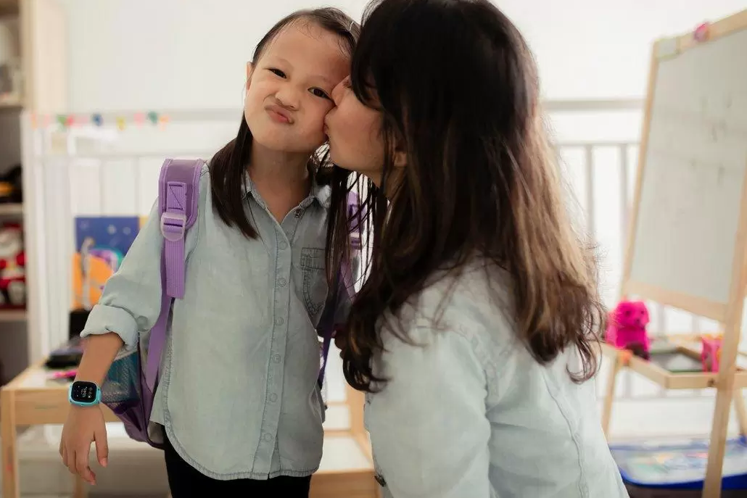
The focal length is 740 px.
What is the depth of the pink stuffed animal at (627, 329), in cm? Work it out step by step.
Endpoints: (640, 300), (640, 357)
Actual span ≈ 14.4 cm
Span in pixels = 357 - 300 = 57 px
Depth = focal length × actual span / span in pixels = 740 × 14.4 / 57 = 186.9 cm
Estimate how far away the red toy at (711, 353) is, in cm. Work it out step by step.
Endpoints: (711, 334), (709, 372)
Actual span ≈ 8.9 cm
Span in pixels = √((711 - 709)² + (372 - 334)²) = 38 px
Depth = focal length × actual span / span in pixels = 740 × 8.9 / 38 = 173.3 cm
